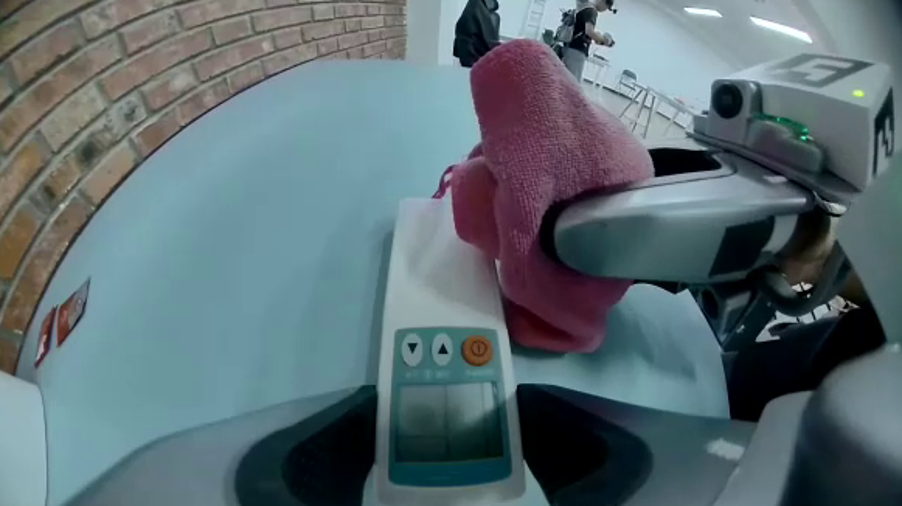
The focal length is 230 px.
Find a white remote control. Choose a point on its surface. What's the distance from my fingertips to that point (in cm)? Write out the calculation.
Where the fingertips would meet: at (462, 380), depth ≈ 11.0 cm
White remote control: at (444, 379), depth ≈ 9.4 cm
Forward = object depth - fingertip depth = 9.4 - 11.0 = -1.6 cm
Right of the fingertips ≈ -0.9 cm
Down from the fingertips ≈ -0.8 cm
Total distance = sqrt(forward^2 + right^2 + down^2) = sqrt((-1.6)^2 + (-0.9)^2 + (-0.8)^2) = 2.0 cm
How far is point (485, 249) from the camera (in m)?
0.095
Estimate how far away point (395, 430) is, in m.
0.083
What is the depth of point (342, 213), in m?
0.157
